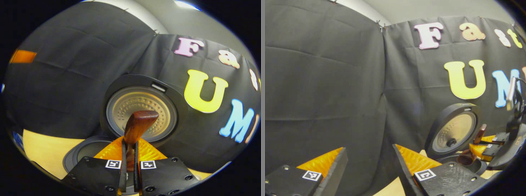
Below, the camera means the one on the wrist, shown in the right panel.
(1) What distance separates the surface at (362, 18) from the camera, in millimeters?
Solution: Somewhere near 859 mm.
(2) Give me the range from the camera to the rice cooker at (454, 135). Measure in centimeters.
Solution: About 41.8 cm.
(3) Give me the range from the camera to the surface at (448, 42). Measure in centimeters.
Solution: Close to 83.9 cm.
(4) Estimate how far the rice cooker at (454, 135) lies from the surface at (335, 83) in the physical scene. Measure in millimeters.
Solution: Roughly 685 mm in a straight line.
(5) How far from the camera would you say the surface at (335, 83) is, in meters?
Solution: Maybe 0.584 m.
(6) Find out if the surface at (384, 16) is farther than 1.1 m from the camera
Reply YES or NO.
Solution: YES
